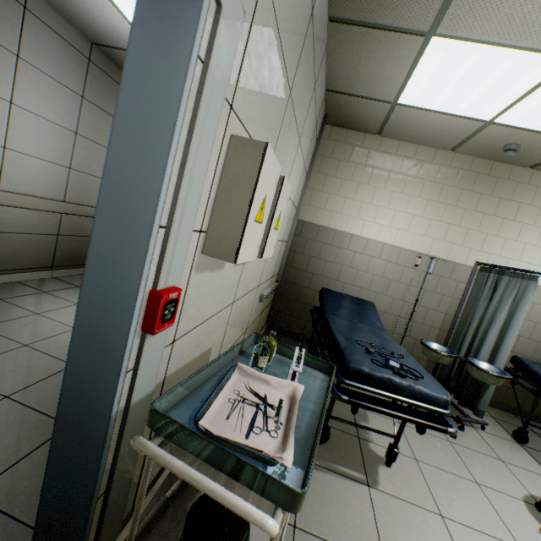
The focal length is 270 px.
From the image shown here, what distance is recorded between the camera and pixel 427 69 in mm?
2408

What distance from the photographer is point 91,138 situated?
402 centimetres

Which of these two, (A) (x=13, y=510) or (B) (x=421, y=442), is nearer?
(A) (x=13, y=510)

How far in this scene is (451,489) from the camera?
2111 millimetres

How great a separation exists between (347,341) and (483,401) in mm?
2133

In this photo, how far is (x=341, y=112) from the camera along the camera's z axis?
354 cm

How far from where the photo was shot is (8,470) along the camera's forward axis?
4.53 feet

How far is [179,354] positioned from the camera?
127 cm

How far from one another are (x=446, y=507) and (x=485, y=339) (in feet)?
6.50

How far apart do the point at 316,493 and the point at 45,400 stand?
6.34 feet

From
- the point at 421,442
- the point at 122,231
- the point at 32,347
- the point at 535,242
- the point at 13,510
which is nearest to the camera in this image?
the point at 122,231

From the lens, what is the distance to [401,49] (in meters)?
2.27

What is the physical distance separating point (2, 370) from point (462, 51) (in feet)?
14.0

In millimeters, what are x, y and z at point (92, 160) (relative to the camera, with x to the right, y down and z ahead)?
(-2724, -1689, 4141)

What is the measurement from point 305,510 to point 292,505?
1.24 meters

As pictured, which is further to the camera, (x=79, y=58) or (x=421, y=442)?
(x=79, y=58)

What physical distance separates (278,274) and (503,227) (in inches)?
125

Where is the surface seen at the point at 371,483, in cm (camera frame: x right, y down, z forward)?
(73, 154, 195)

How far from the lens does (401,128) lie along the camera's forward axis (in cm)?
354

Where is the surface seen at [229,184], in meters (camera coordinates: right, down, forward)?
(-0.17, -0.35, 1.11)

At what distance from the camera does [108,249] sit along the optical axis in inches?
32.7

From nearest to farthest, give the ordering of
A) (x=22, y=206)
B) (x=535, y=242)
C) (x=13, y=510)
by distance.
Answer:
(x=13, y=510) → (x=22, y=206) → (x=535, y=242)
